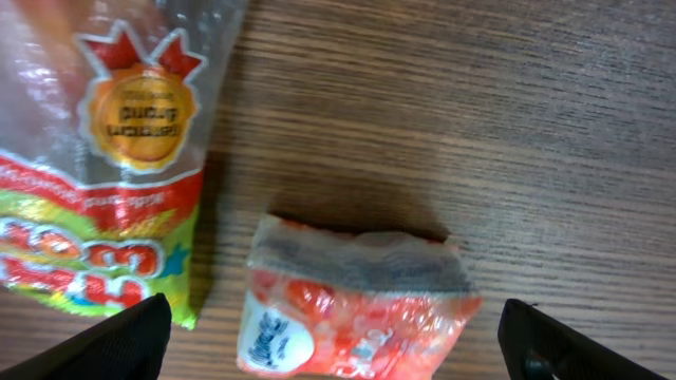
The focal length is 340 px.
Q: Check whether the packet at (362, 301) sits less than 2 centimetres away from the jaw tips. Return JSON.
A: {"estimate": true}
